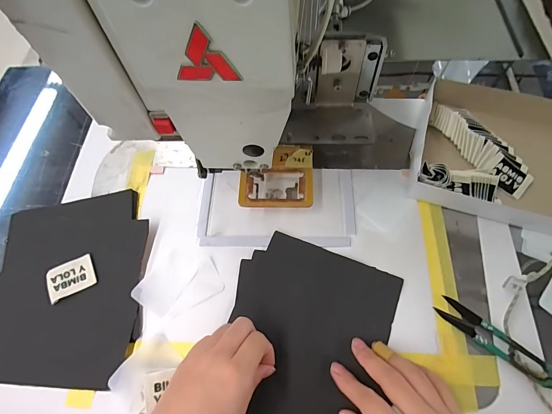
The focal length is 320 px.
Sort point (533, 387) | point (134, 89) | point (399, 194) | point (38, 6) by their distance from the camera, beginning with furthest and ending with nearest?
point (399, 194) → point (533, 387) → point (134, 89) → point (38, 6)

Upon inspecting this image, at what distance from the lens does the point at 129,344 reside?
0.31m

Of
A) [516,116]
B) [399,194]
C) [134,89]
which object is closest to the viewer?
[134,89]

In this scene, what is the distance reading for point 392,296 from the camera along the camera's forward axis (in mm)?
315

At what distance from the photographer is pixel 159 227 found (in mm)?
364

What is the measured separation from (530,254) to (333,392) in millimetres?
241

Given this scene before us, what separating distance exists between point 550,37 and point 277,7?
535 millimetres

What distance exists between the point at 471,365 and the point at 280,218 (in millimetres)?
224

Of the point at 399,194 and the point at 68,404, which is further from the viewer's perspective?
the point at 399,194

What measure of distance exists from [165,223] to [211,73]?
0.22 meters

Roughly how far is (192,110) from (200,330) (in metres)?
0.20

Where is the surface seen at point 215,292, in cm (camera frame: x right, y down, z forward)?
(-6.1, 8.7, 32.6)

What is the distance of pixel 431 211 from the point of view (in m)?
0.35

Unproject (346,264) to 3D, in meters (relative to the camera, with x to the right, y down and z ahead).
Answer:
(0.073, 0.060, 0.332)

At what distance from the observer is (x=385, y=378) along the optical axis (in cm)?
25.8

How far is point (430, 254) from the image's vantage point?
0.33m

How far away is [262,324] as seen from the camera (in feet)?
1.00

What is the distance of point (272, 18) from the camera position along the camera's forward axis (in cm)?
16.6

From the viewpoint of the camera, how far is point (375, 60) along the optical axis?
0.34m

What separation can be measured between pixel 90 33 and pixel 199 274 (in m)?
0.23

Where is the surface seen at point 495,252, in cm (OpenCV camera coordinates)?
(22.5, 4.7, 32.9)

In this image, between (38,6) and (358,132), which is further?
(358,132)
